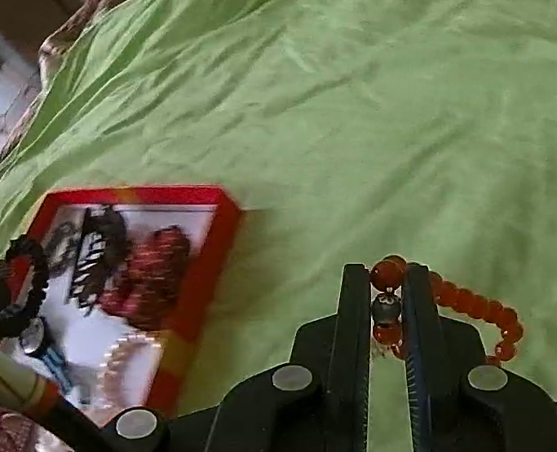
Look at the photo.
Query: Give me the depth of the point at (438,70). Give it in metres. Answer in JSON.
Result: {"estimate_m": 0.336}
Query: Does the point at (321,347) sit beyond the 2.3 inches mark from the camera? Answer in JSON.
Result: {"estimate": true}
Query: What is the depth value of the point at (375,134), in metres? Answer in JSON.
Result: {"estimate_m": 0.340}
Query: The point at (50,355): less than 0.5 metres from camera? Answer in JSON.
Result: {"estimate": true}
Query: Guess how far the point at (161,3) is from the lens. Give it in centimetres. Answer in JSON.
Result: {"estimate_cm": 58.8}
